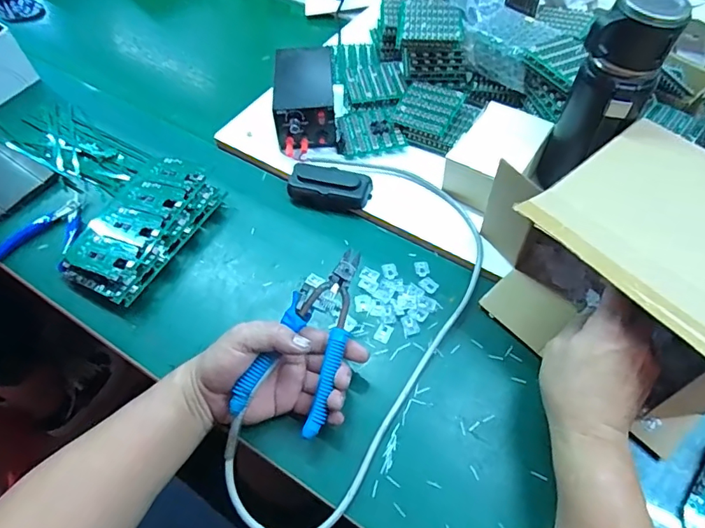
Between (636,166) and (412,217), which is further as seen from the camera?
(412,217)

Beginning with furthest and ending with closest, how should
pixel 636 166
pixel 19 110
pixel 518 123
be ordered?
pixel 19 110 → pixel 518 123 → pixel 636 166

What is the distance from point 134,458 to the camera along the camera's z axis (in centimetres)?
40.6

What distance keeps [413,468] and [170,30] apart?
117.6cm

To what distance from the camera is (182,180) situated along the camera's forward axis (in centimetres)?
63.0

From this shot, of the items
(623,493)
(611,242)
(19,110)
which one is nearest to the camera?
(623,493)

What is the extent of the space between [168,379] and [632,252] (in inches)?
17.20

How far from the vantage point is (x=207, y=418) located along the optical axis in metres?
0.46

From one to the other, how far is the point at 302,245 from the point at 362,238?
0.08m

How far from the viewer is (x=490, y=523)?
0.43m

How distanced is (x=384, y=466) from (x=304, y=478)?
0.252 ft

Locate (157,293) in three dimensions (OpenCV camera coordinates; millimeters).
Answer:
(-232, 35, 579)

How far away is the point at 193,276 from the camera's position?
0.59 metres

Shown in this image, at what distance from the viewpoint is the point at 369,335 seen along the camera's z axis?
53.5cm

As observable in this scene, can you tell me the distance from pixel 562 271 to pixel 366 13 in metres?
0.60

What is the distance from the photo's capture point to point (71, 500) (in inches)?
14.56

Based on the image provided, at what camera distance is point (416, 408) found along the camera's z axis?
1.599ft

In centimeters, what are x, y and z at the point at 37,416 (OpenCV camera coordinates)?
(-74.7, 36.4, 115.3)

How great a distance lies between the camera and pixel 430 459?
46.2 centimetres

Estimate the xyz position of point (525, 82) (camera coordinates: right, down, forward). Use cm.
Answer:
(23.6, -24.8, 66.1)

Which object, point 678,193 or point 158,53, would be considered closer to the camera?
point 678,193

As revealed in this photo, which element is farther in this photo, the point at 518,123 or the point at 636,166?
the point at 518,123

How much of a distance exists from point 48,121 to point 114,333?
15.61 inches
